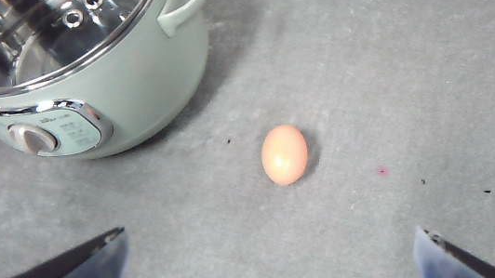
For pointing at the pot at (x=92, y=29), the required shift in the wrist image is up.
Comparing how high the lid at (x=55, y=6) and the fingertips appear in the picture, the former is higher.
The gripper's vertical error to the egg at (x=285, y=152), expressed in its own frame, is 0.058 m down.
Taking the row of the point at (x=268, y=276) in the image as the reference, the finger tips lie above it.
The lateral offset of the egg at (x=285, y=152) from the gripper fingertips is 0.004 m right.
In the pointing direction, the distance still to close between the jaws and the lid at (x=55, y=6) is 0.353 m.
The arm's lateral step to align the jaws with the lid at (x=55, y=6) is 0.235 m left.
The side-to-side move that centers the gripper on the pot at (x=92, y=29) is 0.202 m left.
